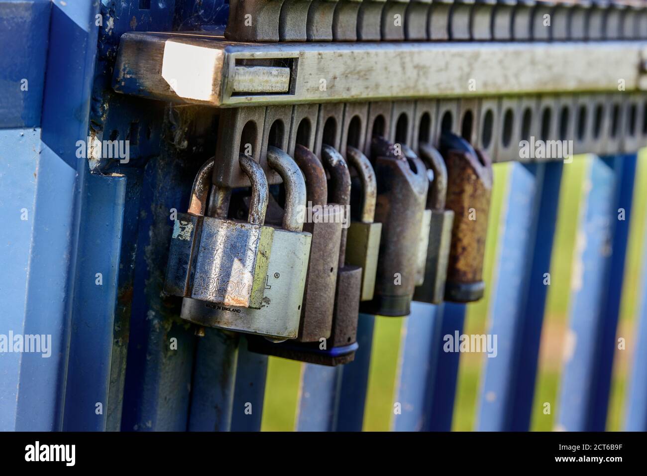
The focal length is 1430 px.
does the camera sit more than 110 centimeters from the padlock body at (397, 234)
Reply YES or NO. NO
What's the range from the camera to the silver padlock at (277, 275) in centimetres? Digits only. 65.3
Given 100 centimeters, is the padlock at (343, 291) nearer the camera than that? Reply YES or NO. YES
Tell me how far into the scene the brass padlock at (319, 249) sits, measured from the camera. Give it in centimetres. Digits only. 68.0
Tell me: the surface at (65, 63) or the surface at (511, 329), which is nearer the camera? surface at (65, 63)
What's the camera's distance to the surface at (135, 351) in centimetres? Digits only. 69.9
